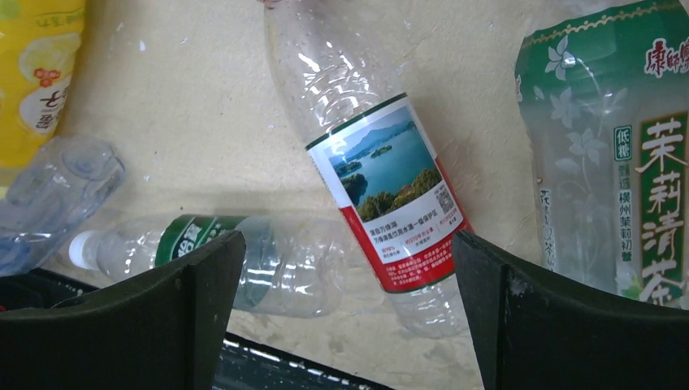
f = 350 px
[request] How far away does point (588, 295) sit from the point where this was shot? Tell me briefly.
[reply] The range from the camera to point (588, 295) is 7.9 centimeters.
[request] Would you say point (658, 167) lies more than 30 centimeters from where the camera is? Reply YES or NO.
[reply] NO
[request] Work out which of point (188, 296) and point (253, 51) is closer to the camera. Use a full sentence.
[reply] When point (188, 296) and point (253, 51) are compared by distance to the camera, the closer is point (188, 296).
